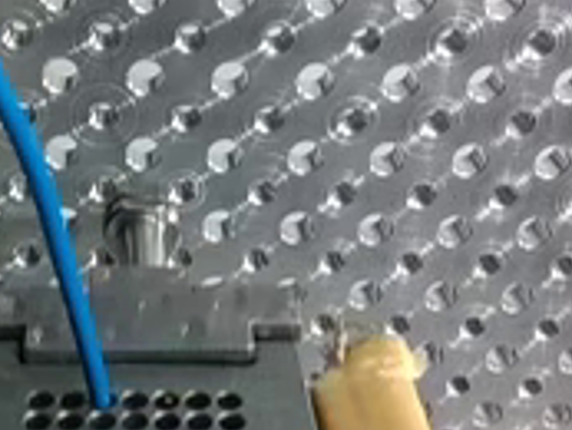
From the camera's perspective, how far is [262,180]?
249 mm

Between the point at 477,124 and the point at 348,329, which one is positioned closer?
the point at 477,124

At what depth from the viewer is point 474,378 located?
288 mm

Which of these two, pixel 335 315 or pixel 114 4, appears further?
pixel 335 315

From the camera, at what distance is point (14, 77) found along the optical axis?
22.7 centimetres

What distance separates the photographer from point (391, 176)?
9.96 inches

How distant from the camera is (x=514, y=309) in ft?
0.914

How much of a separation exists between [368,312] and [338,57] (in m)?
0.073

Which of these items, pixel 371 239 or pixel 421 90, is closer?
pixel 421 90

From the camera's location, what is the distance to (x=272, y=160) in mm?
246

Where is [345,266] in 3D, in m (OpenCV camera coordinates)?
(0.015, 0.013, 0.264)

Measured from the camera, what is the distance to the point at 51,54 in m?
0.225

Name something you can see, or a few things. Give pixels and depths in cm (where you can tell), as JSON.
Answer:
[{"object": "grey connector", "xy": [140, 375]}, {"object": "small metal stud", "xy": [143, 226], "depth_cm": 24.3}]

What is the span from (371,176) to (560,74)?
48mm

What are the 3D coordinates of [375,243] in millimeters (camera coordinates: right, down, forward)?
(23, 7, 262)

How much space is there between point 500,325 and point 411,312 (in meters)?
0.025

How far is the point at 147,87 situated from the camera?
0.232m

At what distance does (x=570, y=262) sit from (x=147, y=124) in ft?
0.384
